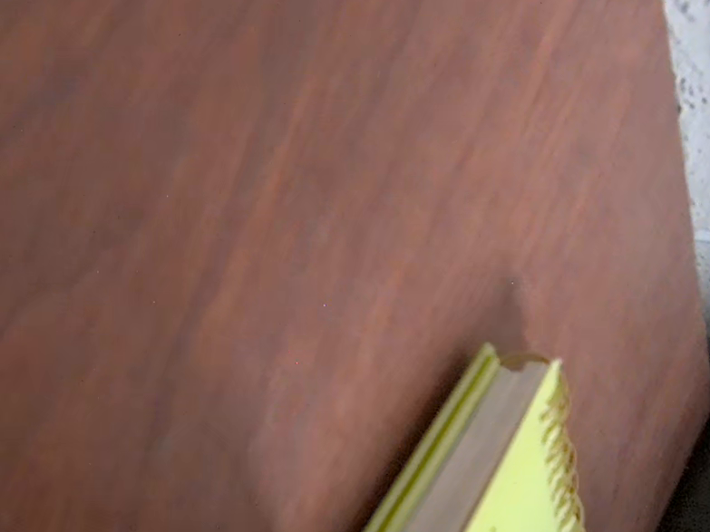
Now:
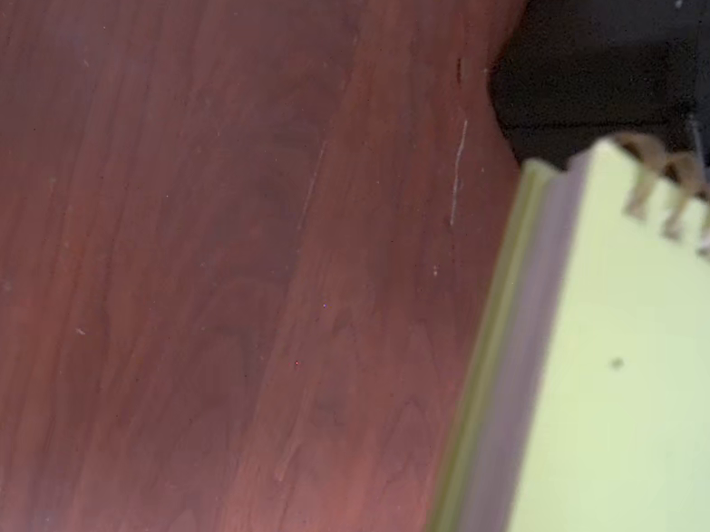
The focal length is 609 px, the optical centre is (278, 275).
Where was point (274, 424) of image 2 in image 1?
out of view
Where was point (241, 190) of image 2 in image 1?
out of view
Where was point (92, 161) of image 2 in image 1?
out of view
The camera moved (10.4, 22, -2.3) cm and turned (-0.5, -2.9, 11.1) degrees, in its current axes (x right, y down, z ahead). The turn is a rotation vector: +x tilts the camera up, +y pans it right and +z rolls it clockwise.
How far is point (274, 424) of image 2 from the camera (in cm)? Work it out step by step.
Match in image 1: out of view, so can't triangulate
Depth ≈ 25.1 cm
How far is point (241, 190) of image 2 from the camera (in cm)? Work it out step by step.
Match in image 1: out of view, so can't triangulate
Depth ≈ 22.4 cm
